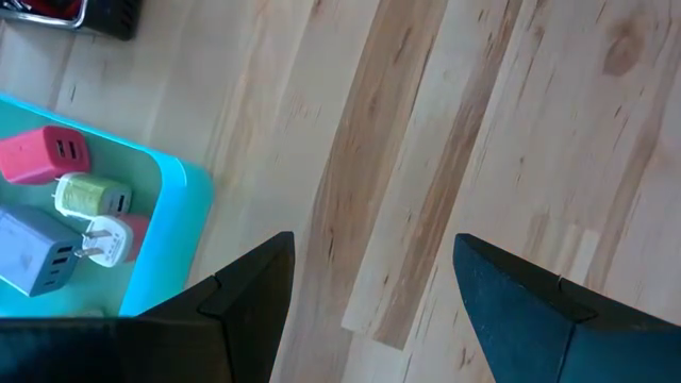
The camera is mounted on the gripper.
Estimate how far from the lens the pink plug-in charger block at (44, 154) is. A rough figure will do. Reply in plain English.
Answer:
Looking through the camera, the pink plug-in charger block at (44, 154) is about 23 cm away.
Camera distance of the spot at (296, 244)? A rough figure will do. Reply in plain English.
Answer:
The spot at (296, 244) sits 24 cm from the camera.
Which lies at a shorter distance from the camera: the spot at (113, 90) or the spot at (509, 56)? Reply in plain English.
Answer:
Between the spot at (113, 90) and the spot at (509, 56), the one closer to the camera is the spot at (509, 56).
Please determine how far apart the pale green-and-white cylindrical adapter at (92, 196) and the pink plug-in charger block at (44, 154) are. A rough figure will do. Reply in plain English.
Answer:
The actual distance between the pale green-and-white cylindrical adapter at (92, 196) and the pink plug-in charger block at (44, 154) is close to 4 cm.
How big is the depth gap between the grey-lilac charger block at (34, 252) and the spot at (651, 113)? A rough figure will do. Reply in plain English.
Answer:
Depth-wise, the grey-lilac charger block at (34, 252) exceeds the spot at (651, 113) by 3 cm.
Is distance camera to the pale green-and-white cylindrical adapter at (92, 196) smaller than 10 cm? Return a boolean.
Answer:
False
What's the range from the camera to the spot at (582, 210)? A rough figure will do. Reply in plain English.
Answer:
The distance from the camera to the spot at (582, 210) is 21 cm.
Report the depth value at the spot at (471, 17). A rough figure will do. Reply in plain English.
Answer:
In camera coordinates, the spot at (471, 17) has a depth of 22 cm.
